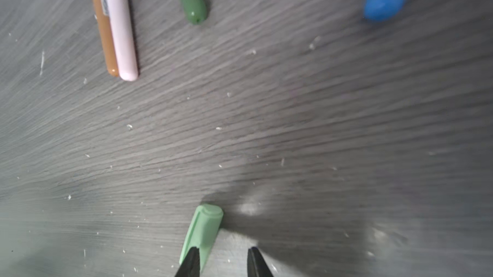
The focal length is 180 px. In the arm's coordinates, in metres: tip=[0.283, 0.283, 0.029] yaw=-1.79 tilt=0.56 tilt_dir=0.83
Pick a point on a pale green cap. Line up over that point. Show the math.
Pale green cap: at (205, 226)
Going straight down, the gripper lands at: (234, 238)
Error right in the picture ≈ -0.014 m
Error up in the picture ≈ 0.008 m
Picture right, in the arm's axes = (cos(yaw), sin(yaw)) = (cos(-1.79), sin(-1.79)) = (-0.217, -0.976)
Picture up, in the arm's axes = (-sin(yaw), cos(yaw)) = (0.976, -0.217)
Move = error right * picture right + error up * picture up = -0.014 * (-0.217, -0.976) + 0.008 * (0.976, -0.217) = (0.011, 0.012) m
Target = tip + move = (0.283, 0.283) + (0.011, 0.012) = (0.294, 0.295) m
Distance to move = sqrt(0.011^2 + 0.012^2) = 0.016 m
Lined up before moving (within 0.02 m)? 0.016 < 0.02, so yes
